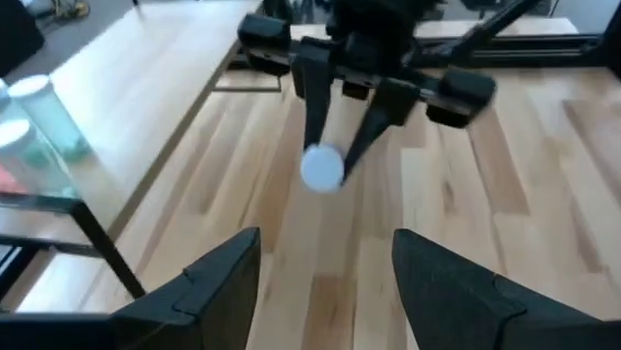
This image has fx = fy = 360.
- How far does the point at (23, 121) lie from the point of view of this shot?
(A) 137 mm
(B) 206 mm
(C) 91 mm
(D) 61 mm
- (B)
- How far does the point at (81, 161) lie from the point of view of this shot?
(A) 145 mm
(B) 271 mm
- (B)
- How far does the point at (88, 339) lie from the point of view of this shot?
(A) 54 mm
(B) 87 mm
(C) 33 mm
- (C)
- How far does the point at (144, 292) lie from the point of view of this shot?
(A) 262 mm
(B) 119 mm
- (A)
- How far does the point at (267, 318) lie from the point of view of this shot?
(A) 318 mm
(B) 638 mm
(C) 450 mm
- (A)
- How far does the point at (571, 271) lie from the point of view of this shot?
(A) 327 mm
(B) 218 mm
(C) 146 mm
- (A)
